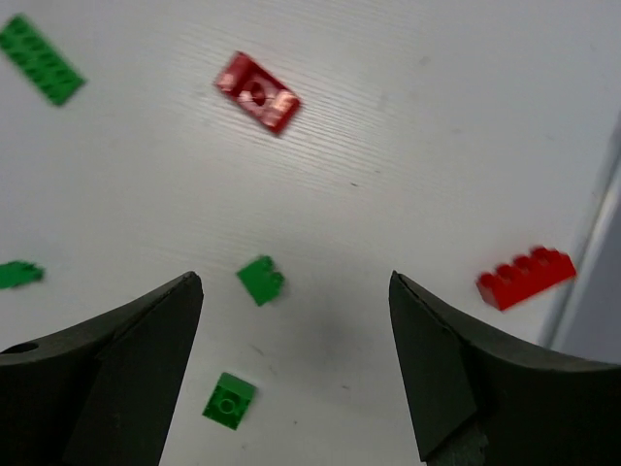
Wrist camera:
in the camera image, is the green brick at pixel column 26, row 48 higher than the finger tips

yes

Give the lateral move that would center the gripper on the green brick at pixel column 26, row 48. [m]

0.211 left

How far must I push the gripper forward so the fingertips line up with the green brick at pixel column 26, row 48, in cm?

20.9

